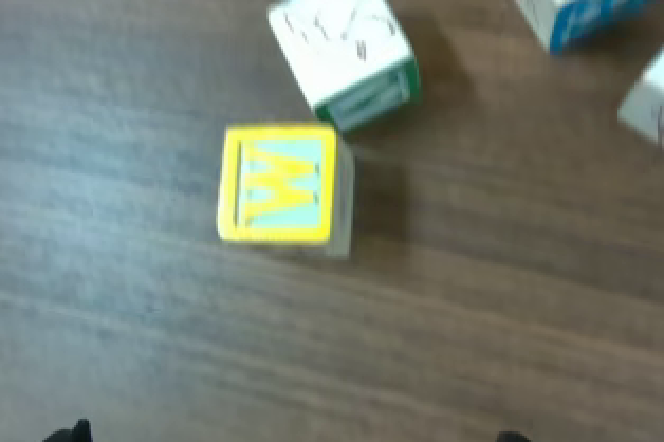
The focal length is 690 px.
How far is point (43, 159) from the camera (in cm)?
22.9
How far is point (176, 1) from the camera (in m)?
0.227
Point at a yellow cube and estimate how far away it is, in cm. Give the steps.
Position in the image: (284, 204)
Edge pixels: (283, 246), (289, 125)
Size in pixels = √((289 - 283)² + (246 - 125)²) = 121 px
Real size ≈ 3.1 cm
Depth = focal length × real size / size in pixels = 690 × 3.1 / 121 = 17.7 cm
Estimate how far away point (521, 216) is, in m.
0.188
